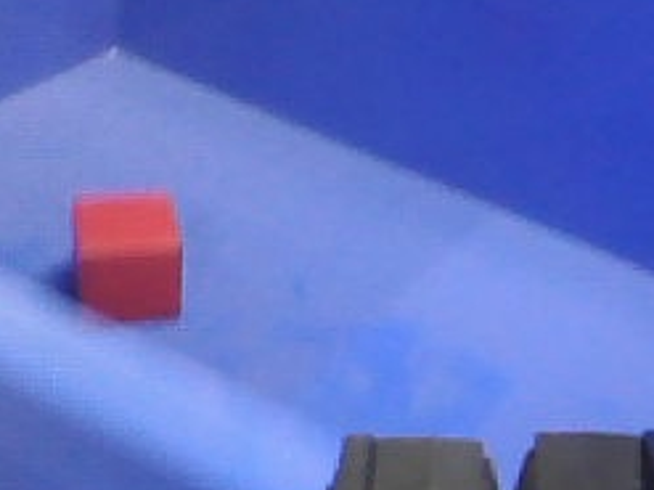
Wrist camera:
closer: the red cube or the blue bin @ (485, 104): The red cube
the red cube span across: 36mm
